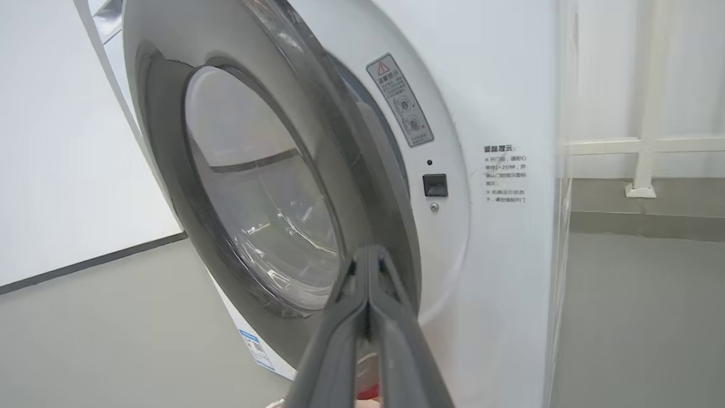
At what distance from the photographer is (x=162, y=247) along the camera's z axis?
1.46m

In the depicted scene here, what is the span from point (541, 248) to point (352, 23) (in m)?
0.25

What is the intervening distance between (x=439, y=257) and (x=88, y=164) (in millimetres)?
1499

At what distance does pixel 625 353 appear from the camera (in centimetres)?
60.2

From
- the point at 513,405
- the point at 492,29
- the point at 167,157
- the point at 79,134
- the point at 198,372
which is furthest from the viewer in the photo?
the point at 79,134

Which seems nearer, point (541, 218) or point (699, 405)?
point (541, 218)

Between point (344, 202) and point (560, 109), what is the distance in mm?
165

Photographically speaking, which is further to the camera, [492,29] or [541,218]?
[541,218]

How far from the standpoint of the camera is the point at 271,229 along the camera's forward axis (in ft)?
1.64

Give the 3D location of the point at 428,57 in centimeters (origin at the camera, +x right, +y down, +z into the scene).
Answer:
(5.1, -11.4, 24.4)

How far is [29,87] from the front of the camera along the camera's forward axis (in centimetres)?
107.4

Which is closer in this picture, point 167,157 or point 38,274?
point 167,157

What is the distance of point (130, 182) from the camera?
1332 mm

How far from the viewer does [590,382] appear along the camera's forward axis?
567 mm

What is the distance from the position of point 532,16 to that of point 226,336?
0.99m

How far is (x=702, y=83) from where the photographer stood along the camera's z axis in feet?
2.65

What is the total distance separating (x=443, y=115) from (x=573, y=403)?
1.931 ft

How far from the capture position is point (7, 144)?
3.531ft

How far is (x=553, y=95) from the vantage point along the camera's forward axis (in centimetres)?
21.5

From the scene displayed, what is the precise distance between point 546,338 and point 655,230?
845mm

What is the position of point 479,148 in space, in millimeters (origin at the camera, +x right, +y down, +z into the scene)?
(93, -44, 252)

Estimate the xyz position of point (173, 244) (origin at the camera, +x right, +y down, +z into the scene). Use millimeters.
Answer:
(-897, 194, 1468)

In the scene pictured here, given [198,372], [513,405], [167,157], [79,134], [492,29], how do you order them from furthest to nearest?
[79,134]
[198,372]
[167,157]
[513,405]
[492,29]
